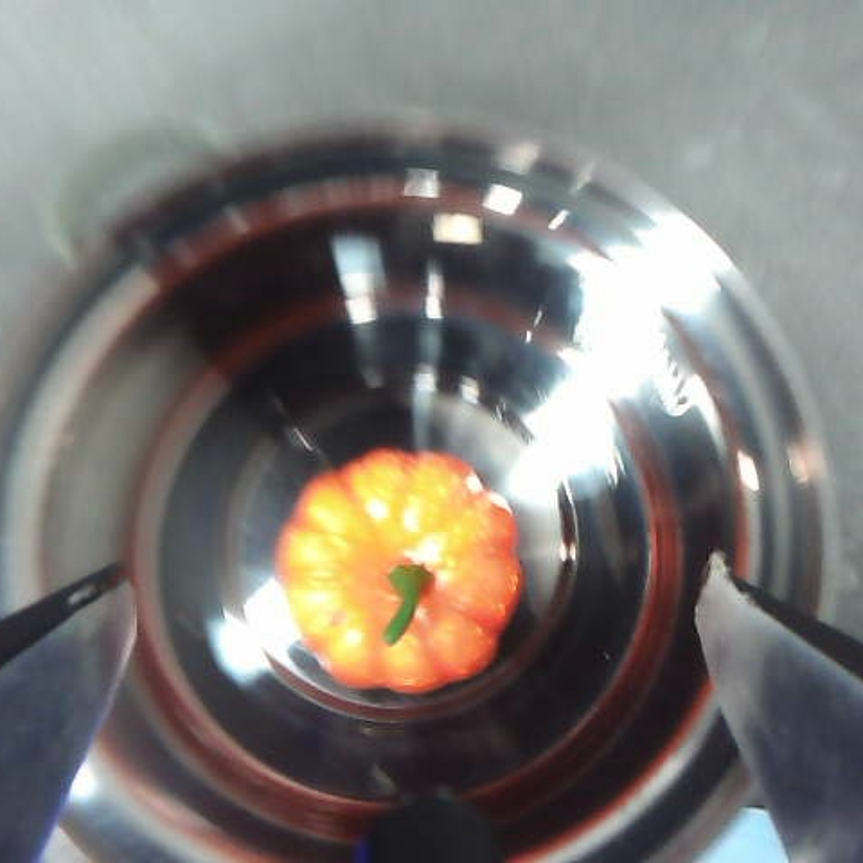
<question>Do you know how far the fingertips are from the orange pumpkin seen at (400, 569)? In cm, please. Reply in plain English.</question>
<answer>Measured from the fingertips, the orange pumpkin seen at (400, 569) is 11 centimeters away.</answer>
